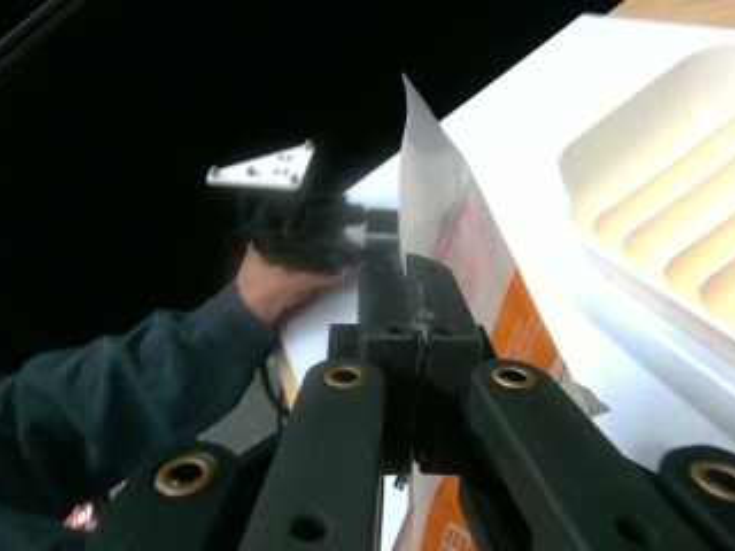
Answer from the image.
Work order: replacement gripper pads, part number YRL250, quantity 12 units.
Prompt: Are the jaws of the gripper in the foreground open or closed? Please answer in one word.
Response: Closed

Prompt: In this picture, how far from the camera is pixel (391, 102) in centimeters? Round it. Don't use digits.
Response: one hundred twenty-nine centimetres

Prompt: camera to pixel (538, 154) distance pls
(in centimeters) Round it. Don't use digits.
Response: forty-nine centimetres

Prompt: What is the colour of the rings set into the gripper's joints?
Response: Brass or gold

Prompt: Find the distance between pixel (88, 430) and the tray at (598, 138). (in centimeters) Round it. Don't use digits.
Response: forty-nine centimetres

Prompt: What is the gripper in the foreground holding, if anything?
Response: A white and orange packet

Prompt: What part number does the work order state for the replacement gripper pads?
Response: YRL250

